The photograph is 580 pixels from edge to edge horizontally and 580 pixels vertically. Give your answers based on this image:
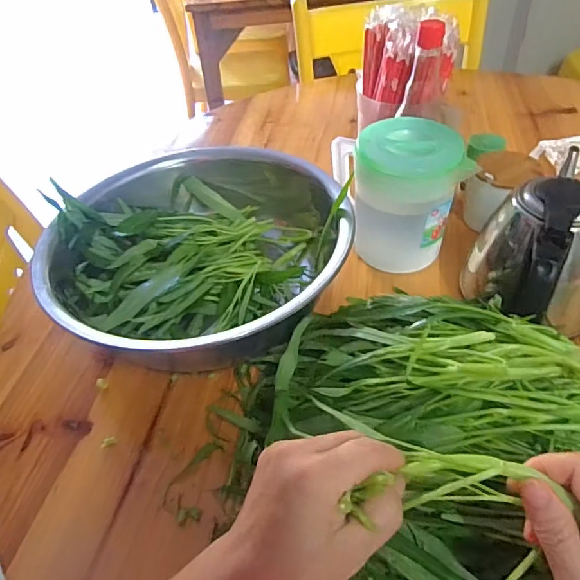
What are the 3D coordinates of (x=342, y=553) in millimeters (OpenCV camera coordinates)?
(26, 133, 247)

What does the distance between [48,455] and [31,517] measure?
5.4 cm

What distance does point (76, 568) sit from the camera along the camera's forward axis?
1.211ft

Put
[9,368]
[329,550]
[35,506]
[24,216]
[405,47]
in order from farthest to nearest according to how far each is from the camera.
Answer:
[24,216], [405,47], [9,368], [35,506], [329,550]

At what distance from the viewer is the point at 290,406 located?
414mm

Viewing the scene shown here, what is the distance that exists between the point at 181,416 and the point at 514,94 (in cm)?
82.7

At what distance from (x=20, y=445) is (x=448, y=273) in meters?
0.480

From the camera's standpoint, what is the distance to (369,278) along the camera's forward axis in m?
0.581

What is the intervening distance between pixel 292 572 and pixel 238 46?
72.07 inches

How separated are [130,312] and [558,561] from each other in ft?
1.345

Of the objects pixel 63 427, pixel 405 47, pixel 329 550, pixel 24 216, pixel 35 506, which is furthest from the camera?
pixel 24 216

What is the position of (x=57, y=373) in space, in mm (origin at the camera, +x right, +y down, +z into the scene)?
(-237, 86, 500)

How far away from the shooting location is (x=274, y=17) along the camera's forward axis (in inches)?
55.38

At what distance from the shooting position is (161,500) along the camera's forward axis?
1.331 feet

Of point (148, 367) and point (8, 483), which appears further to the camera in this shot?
point (148, 367)

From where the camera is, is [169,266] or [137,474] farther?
[169,266]

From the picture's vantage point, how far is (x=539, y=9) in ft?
4.893

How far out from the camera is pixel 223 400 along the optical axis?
473 mm

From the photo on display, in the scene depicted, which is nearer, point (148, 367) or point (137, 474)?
point (137, 474)

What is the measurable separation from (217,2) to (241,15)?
7.4cm

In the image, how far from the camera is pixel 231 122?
89.6cm

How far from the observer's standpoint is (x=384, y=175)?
504mm

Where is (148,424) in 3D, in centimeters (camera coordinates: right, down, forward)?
(-13.2, 12.6, 45.8)
